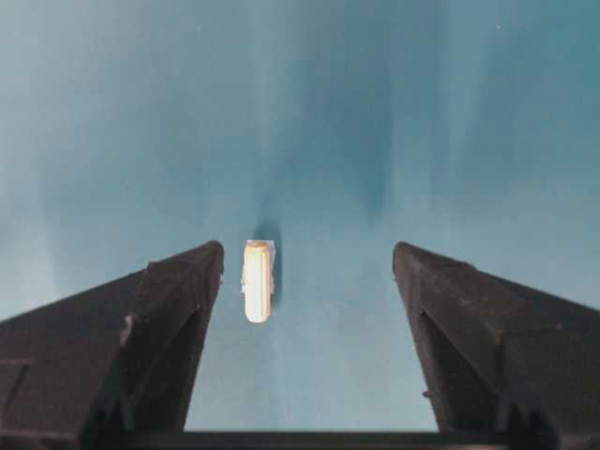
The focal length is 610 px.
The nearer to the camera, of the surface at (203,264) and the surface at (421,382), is the surface at (203,264).
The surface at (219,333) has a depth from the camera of 18.3 cm.
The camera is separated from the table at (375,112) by 16.7 cm.
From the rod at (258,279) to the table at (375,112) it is 5.7 cm.
